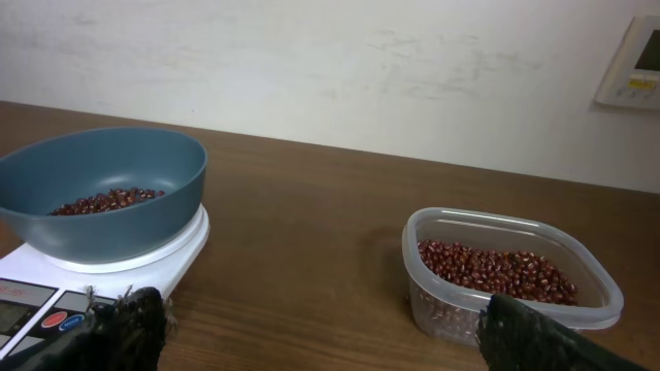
how much deeper in the frame is pixel column 416, row 113 than pixel column 641, row 315
=> about 9.8 inches
How much distance separates the camera from pixel column 167, row 59?
=> about 23.8 inches
Which of these is closer to the viewer: pixel column 508, row 246 or pixel column 216, row 54?
=> pixel column 508, row 246
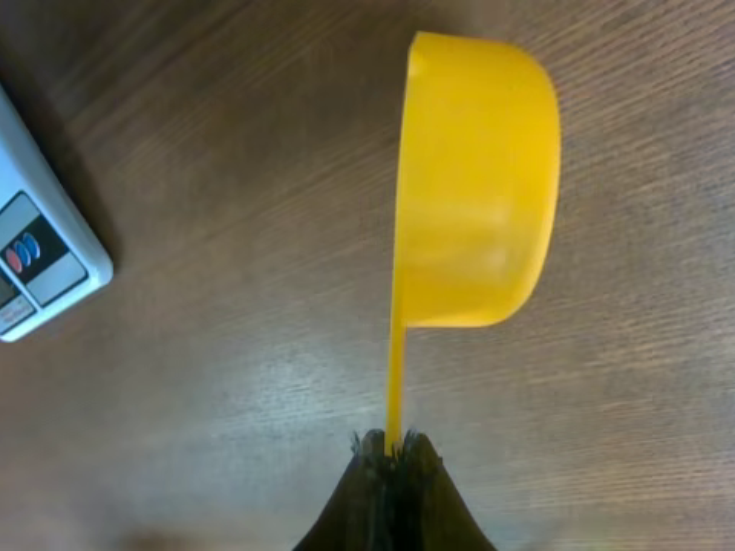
how much deeper in the frame is pixel column 28, row 447 than pixel column 568, row 389
=> about 10.7 inches
How much distance separates the camera from pixel column 222, row 403?
=> about 11.8 inches
Which of these is closer to the viewer: pixel column 144, row 464 or pixel column 492, row 71?
=> pixel column 492, row 71
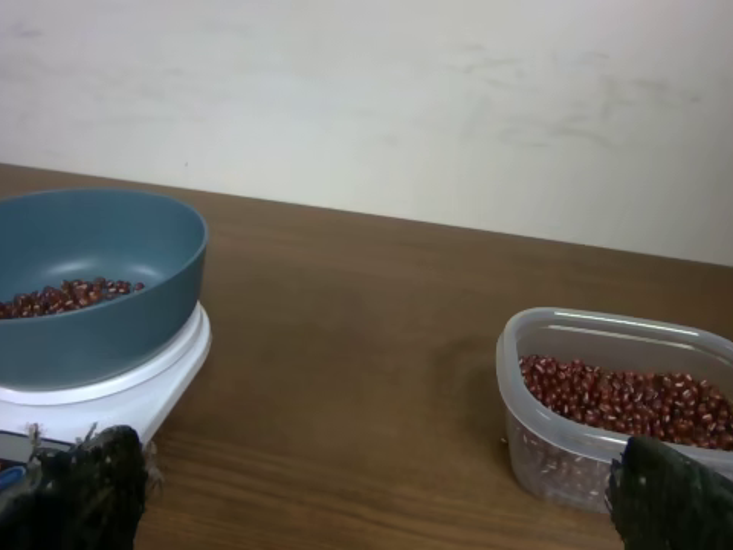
how much deeper in the frame is pixel column 475, row 213 than pixel column 542, row 507
=> about 12.9 inches
How much distance separates the camera from pixel column 161, row 515?
=> about 10.5 inches
Which of these is closer to the viewer: pixel column 31, row 427 or pixel column 605, row 254?
=> pixel column 31, row 427
